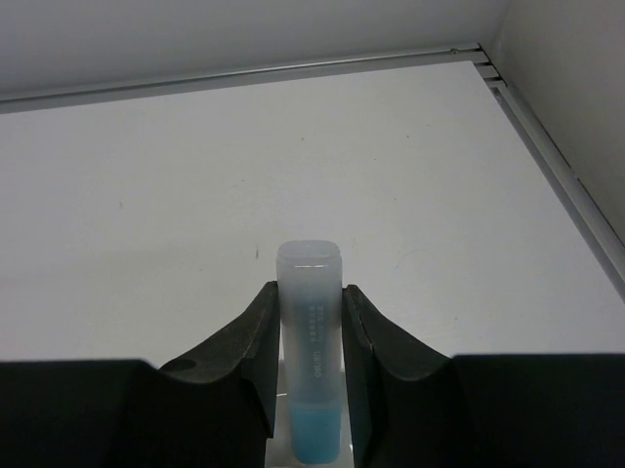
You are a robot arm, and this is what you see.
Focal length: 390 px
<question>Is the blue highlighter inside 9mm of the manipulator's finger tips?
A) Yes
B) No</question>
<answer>B</answer>
